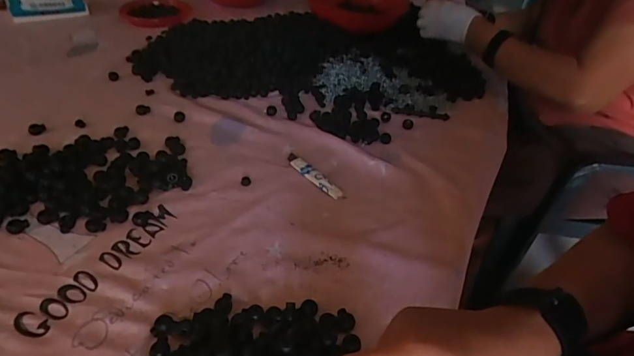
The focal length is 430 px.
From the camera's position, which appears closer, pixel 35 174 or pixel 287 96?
pixel 35 174

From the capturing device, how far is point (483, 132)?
2.365 ft

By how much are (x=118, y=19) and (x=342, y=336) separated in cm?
87.4

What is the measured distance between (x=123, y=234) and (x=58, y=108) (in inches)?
11.99

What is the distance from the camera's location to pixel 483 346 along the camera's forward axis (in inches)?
9.96

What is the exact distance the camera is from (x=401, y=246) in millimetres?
518

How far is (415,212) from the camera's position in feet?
1.826

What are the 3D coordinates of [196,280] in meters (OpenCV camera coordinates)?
(-0.130, 0.111, 0.459)

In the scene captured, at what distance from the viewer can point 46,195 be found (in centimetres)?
53.1

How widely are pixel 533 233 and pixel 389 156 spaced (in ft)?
1.156

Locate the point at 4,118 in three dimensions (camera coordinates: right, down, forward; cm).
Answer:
(-47.6, -9.1, 64.9)

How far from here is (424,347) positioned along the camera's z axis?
0.245 m

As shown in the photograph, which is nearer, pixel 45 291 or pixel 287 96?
pixel 45 291

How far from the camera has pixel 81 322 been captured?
0.413 metres

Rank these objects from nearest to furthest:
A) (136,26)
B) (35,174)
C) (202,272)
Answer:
(202,272)
(35,174)
(136,26)

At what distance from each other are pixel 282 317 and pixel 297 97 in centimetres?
42.8

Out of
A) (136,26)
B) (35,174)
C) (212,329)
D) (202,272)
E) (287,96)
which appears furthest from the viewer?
(136,26)

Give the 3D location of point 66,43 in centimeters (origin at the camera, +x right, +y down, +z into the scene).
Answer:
(-50.3, -27.0, 85.4)

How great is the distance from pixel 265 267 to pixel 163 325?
121 millimetres

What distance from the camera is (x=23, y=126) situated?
2.093 ft

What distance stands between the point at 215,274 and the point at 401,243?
0.730 feet

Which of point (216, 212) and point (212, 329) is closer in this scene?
point (212, 329)

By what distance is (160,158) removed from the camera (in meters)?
0.598
